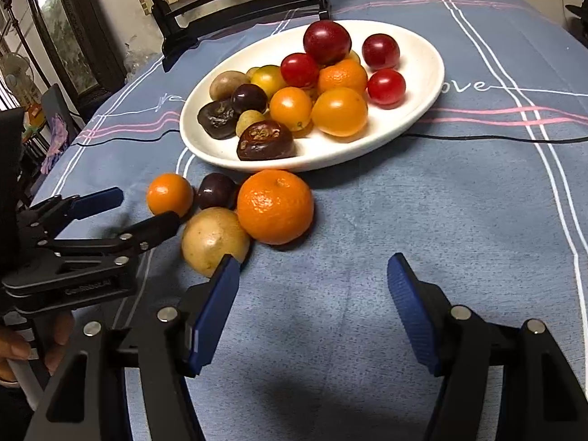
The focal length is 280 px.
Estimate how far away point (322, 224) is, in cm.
17.3
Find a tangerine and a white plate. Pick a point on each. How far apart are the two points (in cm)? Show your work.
Tangerine: at (274, 208), depth ≈ 14.8 cm
White plate: at (422, 63), depth ≈ 23.0 cm
Gap across the image ≈ 17.9 cm
Depth gap = 23.0 - 14.8 = 8.2 cm
Total distance = √(gap across the image² + depth gap²) = √(17.9² + 8.2²) = 19.7 cm
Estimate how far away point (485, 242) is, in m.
0.135
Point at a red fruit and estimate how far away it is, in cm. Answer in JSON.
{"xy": [327, 41], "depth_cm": 20.2}
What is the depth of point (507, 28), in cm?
27.3
